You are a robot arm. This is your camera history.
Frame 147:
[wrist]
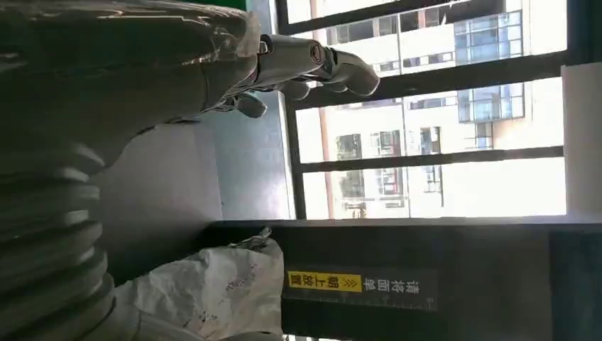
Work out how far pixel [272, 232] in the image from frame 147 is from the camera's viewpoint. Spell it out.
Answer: Sixteen inches.
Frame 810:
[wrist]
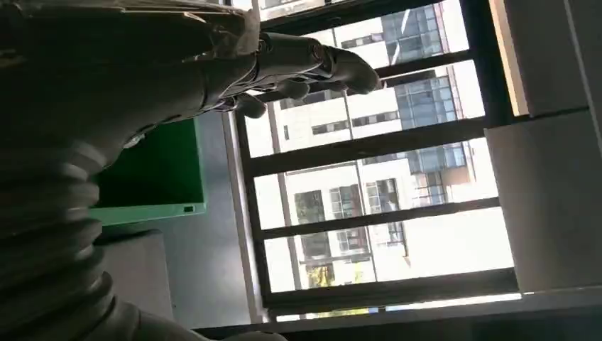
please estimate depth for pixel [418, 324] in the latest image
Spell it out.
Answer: Thirteen inches.
